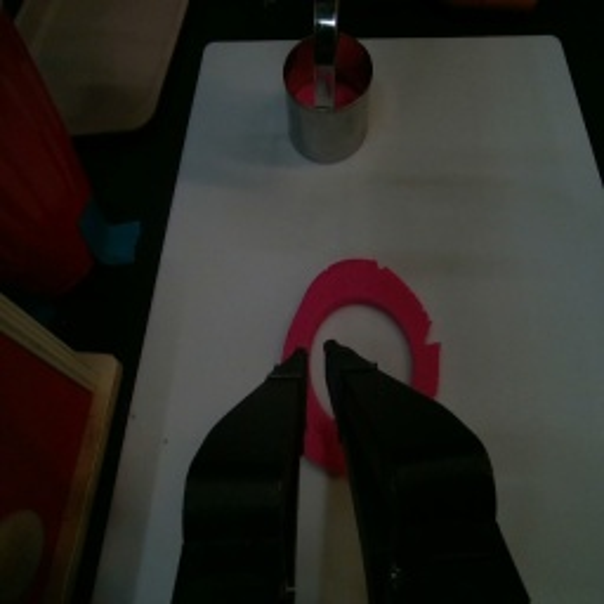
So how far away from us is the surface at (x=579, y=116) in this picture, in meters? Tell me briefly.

Close to 0.246 metres.

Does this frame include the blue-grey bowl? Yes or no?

no

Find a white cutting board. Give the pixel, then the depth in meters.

(x=470, y=213), 0.226 metres

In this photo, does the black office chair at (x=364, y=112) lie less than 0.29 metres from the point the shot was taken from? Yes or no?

I can't answer that: there isn't a black office chair in the photo.

